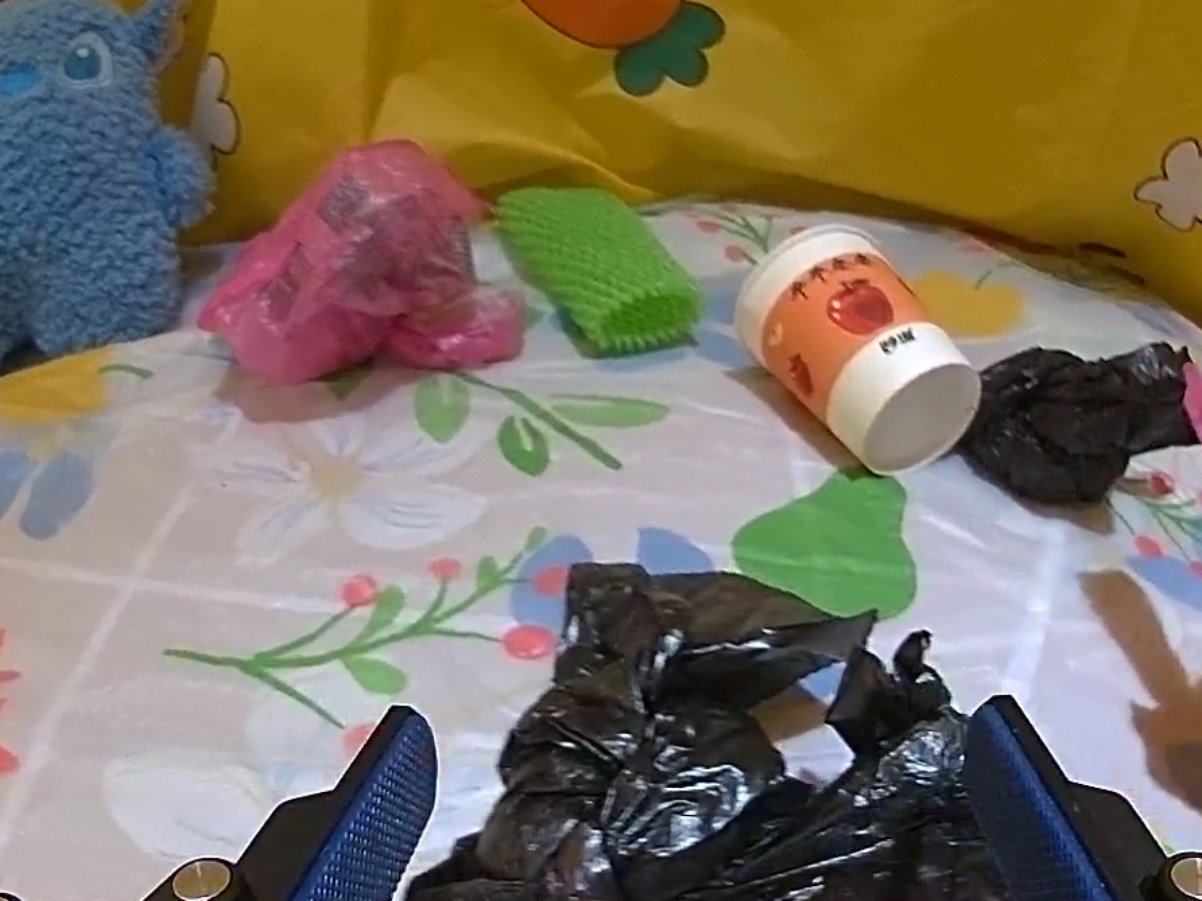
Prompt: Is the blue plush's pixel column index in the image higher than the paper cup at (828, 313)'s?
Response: no

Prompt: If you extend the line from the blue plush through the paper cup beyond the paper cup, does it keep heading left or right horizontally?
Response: right

